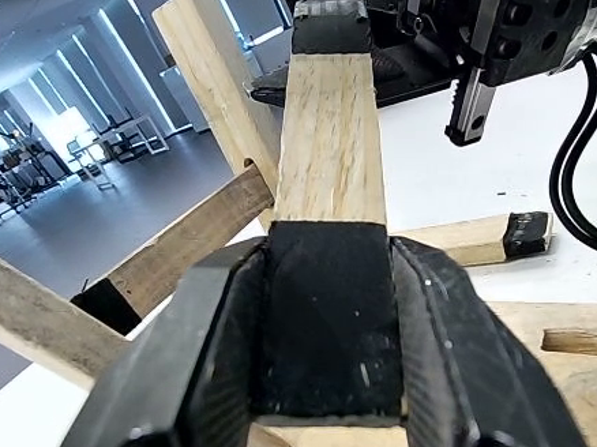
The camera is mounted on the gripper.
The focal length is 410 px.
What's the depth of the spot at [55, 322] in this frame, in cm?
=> Close to 15.4 cm.
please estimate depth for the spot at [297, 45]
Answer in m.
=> 0.133 m, roughly.
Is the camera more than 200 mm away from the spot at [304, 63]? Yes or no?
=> No
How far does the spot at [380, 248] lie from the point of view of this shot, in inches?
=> I'd say 3.7 in.
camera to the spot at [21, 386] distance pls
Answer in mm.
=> Close to 467 mm.
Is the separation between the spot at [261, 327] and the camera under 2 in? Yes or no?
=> No
